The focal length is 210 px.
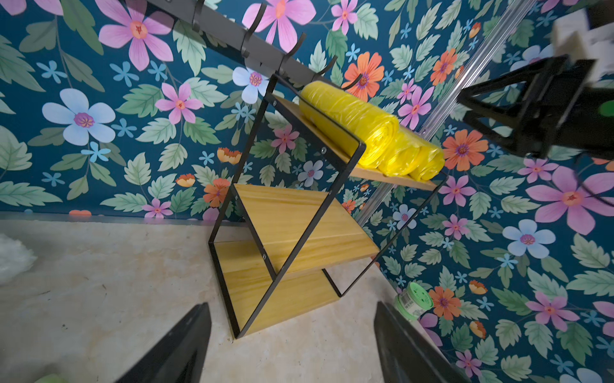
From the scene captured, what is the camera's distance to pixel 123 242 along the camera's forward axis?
16.29 inches

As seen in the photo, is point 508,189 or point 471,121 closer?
point 471,121

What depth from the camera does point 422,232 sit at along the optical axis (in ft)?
2.445

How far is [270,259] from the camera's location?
31.2 centimetres

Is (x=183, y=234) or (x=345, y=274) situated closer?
(x=183, y=234)

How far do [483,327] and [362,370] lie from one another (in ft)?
1.358

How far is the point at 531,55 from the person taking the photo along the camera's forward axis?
576mm

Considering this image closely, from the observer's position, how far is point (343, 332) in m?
0.492

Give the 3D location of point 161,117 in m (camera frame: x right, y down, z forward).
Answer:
(-0.253, -0.134, 0.403)

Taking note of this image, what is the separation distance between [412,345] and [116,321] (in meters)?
0.419

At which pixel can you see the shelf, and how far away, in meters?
[299, 216], 0.437 meters

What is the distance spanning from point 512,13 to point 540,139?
651mm

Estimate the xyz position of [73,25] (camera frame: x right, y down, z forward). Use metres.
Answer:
(-0.309, -0.220, 0.297)

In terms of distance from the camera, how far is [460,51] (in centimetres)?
60.8

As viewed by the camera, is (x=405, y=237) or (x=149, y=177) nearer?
(x=149, y=177)

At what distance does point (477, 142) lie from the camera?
0.651m

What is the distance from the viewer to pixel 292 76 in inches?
16.47

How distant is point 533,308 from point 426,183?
1.599 feet
